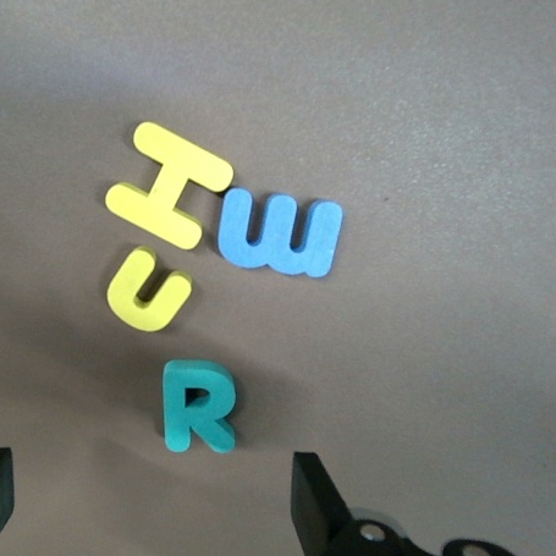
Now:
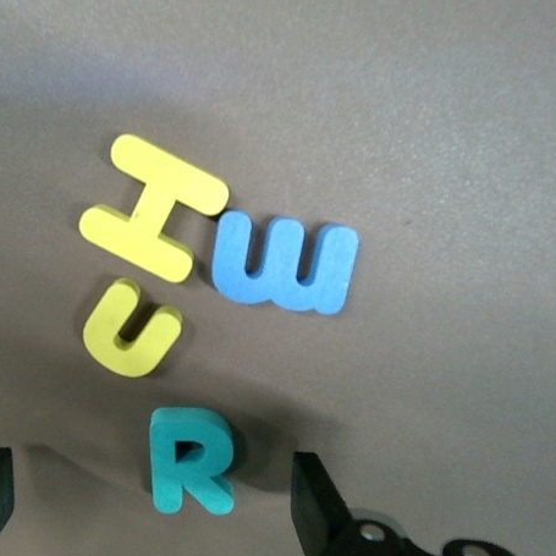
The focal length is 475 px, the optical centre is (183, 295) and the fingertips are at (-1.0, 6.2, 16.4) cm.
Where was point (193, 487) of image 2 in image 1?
[200, 429]
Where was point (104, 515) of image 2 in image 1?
[121, 453]
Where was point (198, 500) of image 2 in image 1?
[204, 440]
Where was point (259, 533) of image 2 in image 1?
[256, 471]
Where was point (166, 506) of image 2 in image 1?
[176, 445]
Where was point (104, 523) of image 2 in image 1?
[121, 461]
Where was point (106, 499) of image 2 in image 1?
[123, 439]
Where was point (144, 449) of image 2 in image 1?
[158, 394]
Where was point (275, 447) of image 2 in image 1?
[269, 396]
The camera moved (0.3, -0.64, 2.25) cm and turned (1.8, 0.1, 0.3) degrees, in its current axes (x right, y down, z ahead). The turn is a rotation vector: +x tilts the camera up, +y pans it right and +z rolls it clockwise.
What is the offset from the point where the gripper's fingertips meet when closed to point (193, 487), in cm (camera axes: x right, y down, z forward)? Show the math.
Match in image 1: (200, 429)
Lens distortion: small
Corrected for the turn = (200, 429) rotated by (-1.8, -0.1, -0.3) degrees = (200, 445)
Parallax in y = 445 - 487 = -42 px
Pixels from centre = 445 - 295 = 150 px
Depth = (focal length * move down - pixels from centre * move ahead) / parallax = (475 * (-0.64) - 150 * 2.25) / (-42) = (-304 - 337.5) / (-42) = -641.5 / (-42) = 15.3 cm
Right of the camera = (x - centre x) * depth / focal length = (193 - 183) * 15.3 / 475 = 0.3 cm
Down from the camera = (y - centre y) * depth / focal length = (487 - 295) * 15.3 / 475 = 6.2 cm
Offset = (right, down, depth) - fingertips = (0.3, 6.2, 15.3) - (-1.0, 6.2, 16.4) = (1.3, 0.0, -1.1) cm
Is that point where the fingertips would close? yes
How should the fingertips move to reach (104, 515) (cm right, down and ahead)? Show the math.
Match in image 1: (121, 453)
Lens distortion: small
Corrected for the turn = (121, 453) rotated by (-1.8, -0.1, -0.3) degrees = (120, 470)
Parallax in y = 470 - 515 = -45 px
Pixels from centre = 470 - 295 = 175 px
Depth = (focal length * move down - pixels from centre * move ahead) / parallax = (475 * (-0.64) - 175 * 2.25) / (-45) = (-304 - 393.75) / (-45) = -697.75 / (-45) = 15.5 cm
Right of the camera = (x - centre x) * depth / focal length = (104 - 183) * 15.5 / 475 = -2.6 cm
Down from the camera = (y - centre y) * depth / focal length = (515 - 295) * 15.5 / 475 = 7.2 cm
Offset = (right, down, depth) - fingertips = (-2.6, 7.2, 15.5) - (-1.0, 6.2, 16.4) = (-1.6, 1.0, -0.9) cm
Is that point where the fingertips would close? yes
